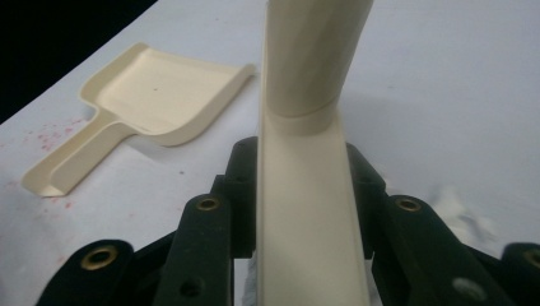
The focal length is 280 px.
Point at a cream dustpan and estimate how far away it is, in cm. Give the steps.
Position in the image: (158, 94)
Edge pixels: (32, 190), (204, 61)
Size in pixels = sqrt((204 - 32)^2 + (190 - 61)^2) = 215 px
Real size: about 18.6 cm
Distance from the camera = focal length * real size / size in pixels = 280 * 18.6 / 215 = 24.2 cm
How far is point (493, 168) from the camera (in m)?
0.143
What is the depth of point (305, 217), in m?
0.075
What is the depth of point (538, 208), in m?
0.127
